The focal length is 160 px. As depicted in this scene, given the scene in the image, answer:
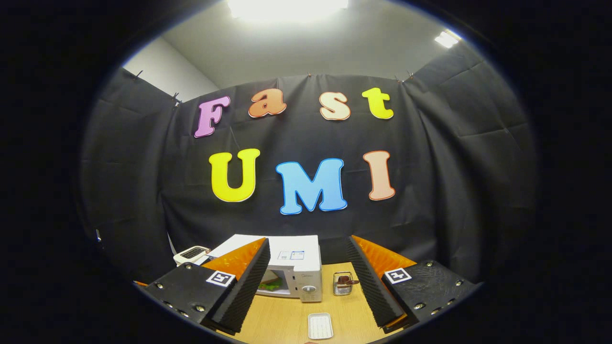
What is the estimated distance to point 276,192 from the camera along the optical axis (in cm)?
76.2

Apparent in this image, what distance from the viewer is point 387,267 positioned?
7.7 centimetres

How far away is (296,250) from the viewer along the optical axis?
49.7 cm

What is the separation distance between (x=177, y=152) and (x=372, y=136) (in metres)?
1.208

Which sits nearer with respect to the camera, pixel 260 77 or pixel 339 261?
pixel 339 261

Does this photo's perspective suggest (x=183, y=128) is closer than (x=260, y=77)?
Yes

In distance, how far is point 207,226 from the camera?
0.709m

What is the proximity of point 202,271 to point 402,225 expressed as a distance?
94.3cm

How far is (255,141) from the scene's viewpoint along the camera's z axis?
777mm

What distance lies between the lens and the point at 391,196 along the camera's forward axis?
75.5 cm

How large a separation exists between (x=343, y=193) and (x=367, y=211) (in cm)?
18.0

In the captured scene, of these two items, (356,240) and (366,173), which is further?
(366,173)

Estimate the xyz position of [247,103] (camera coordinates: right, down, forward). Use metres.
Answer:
(-0.362, -0.495, 0.797)

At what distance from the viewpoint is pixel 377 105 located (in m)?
0.811

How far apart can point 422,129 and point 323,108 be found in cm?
66.0

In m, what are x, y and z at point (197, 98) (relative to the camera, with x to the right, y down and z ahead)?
(-0.801, -0.632, 0.762)

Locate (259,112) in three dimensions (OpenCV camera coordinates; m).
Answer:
(-0.275, -0.410, 0.790)

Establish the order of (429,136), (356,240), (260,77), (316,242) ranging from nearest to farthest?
(356,240) < (316,242) < (429,136) < (260,77)

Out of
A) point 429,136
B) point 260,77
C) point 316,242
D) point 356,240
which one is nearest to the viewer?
point 356,240

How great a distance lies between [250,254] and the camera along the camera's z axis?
10.6 centimetres

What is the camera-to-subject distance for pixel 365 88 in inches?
32.55

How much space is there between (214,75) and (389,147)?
242.5 centimetres

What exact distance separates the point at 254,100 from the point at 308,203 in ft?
2.500
